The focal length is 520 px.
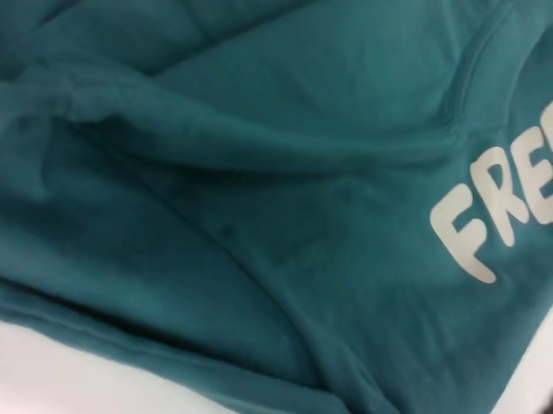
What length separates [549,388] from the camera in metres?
0.279
